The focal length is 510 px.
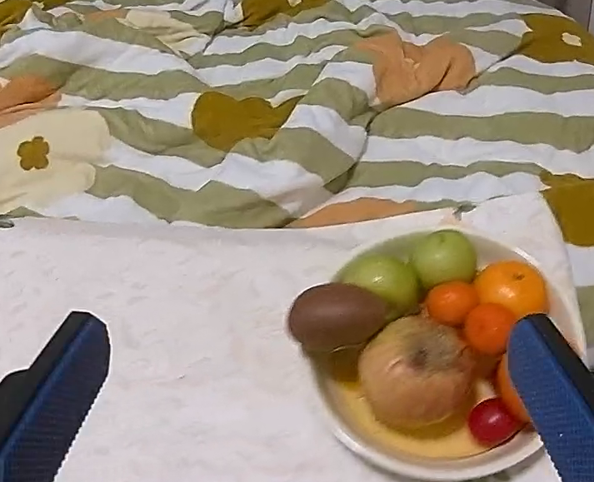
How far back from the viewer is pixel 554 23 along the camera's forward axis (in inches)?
38.20

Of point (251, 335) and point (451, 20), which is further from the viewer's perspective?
point (451, 20)

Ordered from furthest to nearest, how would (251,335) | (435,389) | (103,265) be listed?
1. (103,265)
2. (251,335)
3. (435,389)

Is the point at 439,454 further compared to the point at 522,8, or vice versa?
the point at 522,8

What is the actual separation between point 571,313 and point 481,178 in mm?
364

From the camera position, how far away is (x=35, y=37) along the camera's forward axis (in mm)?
900

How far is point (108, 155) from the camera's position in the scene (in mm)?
816

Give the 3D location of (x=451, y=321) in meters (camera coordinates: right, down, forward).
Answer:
(0.101, 0.055, 0.324)

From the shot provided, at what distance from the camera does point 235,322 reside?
0.396 meters

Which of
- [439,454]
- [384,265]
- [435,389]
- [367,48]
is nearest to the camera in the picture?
[435,389]

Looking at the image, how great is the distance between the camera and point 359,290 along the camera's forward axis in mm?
316

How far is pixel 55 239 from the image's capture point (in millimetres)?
467

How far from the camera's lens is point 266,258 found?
1.423 ft

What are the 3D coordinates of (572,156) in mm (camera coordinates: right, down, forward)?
(438, -123, 721)

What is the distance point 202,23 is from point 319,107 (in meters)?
0.476

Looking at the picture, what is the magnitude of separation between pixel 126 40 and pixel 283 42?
33.1cm

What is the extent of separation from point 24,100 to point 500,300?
0.952m

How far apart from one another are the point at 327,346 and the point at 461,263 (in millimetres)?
118

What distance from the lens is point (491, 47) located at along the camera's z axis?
906 mm

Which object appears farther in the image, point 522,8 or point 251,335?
point 522,8

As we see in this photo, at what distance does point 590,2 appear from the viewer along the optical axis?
3.604ft

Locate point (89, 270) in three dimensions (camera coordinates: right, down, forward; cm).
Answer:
(-18.8, 3.1, 44.0)

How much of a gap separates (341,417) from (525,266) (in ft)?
0.542
